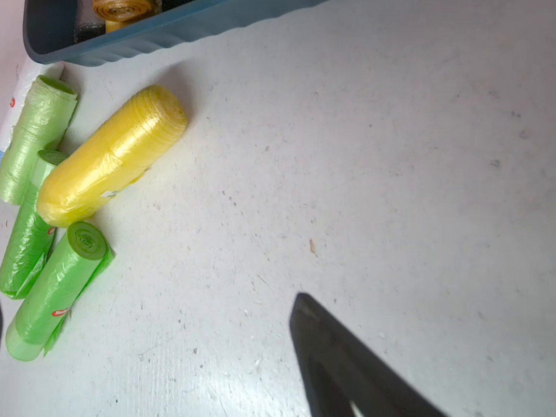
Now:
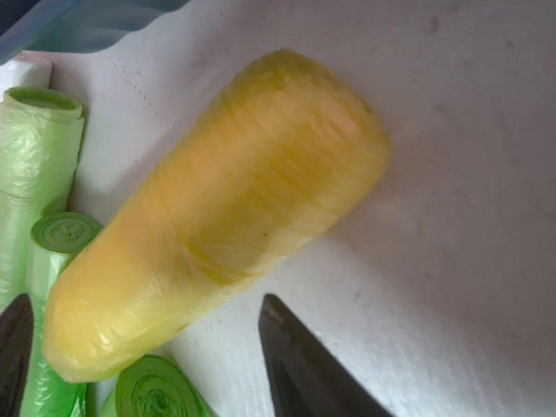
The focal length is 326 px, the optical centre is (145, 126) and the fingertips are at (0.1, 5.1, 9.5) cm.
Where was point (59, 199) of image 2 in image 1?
[54, 142]
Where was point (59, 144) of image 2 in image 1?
[61, 111]
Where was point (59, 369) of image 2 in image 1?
[43, 215]
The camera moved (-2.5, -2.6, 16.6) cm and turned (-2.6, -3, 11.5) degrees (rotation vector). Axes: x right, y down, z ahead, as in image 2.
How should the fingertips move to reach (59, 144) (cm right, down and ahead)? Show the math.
In image 1: (61, 111)
Lens distortion: small
Without the rotation = (61, 111) rotated by (2.6, 3, -11.5) degrees = (76, 112)
Parallax in y = 112 - 144 = -32 px
Pixels from centre = 112 - 126 = -14 px
Depth = (focal length * move down - pixels from centre * move ahead) / parallax = (326 * (-2.6) - (-14) * 16.6) / (-32) = (-847.6 - (-232.4)) / (-32) = -615.2 / (-32) = 19.2 cm
Right of the camera = (x - centre x) * depth / focal length = (59 - 145) * 19.2 / 326 = -5.1 cm
Down from the camera = (y - centre y) * depth / focal length = (144 - 126) * 19.2 / 326 = 1.1 cm
From the fingertips = (right, down, depth) - fingertips = (-5.1, 1.1, 19.2) - (0.1, 5.1, 9.5) = (-5.2, -4.0, 9.7) cm
Would closing now pinch that exact spot? no
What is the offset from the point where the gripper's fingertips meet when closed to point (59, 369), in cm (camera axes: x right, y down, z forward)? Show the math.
In image 1: (43, 215)
Lens distortion: small
Without the rotation = (43, 215) rotated by (2.6, 3, -11.5) degrees = (80, 215)
Parallax in y = 215 - 369 = -154 px
Pixels from centre = 215 - 126 = 89 px
Depth = (focal length * move down - pixels from centre * move ahead) / parallax = (326 * (-2.6) - 89 * 16.6) / (-154) = (-847.6 - 1477.4) / (-154) = -2325 / (-154) = 15.1 cm
Right of the camera ~ -4.0 cm
Down from the camera ~ 10.5 cm
From the fingertips = (right, down, depth) - fingertips = (-4.0, 10.5, 15.1) - (0.1, 5.1, 9.5) = (-4.1, 5.4, 5.6) cm
Would closing now pinch that exact spot? no
